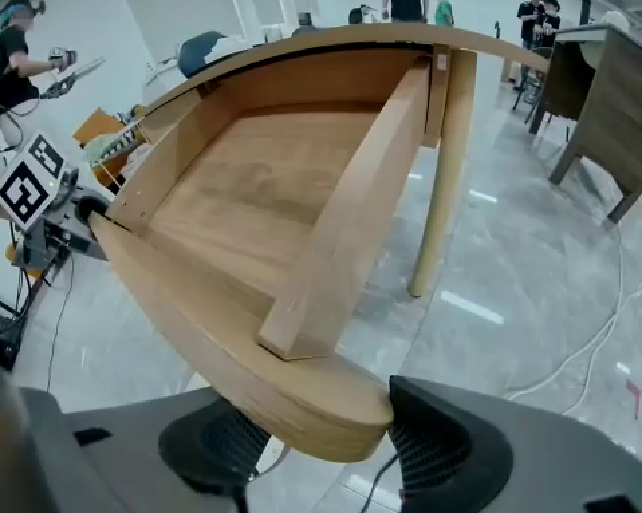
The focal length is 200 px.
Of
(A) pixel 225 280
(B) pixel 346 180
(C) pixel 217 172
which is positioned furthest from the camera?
(C) pixel 217 172

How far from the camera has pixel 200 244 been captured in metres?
0.160

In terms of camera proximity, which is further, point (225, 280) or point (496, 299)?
point (496, 299)

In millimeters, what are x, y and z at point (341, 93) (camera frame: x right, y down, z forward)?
(25, -223, 235)

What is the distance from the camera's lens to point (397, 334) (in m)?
0.390

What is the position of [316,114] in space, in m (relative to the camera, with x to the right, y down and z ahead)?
(-0.006, -0.193, 0.246)

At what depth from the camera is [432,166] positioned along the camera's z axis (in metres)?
0.704

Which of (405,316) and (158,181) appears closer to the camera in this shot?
(158,181)

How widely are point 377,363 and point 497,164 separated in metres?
0.983

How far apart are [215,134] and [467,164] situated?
89.7 cm

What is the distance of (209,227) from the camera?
0.182 metres

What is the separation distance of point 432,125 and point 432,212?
0.445 ft

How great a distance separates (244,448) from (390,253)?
50.6 cm

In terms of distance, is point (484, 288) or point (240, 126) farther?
point (484, 288)

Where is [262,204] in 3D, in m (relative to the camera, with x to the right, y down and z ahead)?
(-0.059, -0.053, 0.197)

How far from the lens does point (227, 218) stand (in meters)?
0.203

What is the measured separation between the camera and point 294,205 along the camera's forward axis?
183mm

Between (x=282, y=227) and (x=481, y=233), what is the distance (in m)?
0.597

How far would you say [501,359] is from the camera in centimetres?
30.5

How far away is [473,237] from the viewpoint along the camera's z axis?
1.609ft

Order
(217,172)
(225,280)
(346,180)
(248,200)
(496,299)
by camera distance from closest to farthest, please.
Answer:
(346,180) < (225,280) < (248,200) < (217,172) < (496,299)

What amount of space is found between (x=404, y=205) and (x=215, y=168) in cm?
53.7

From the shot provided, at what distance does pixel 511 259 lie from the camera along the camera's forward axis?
42.9 centimetres
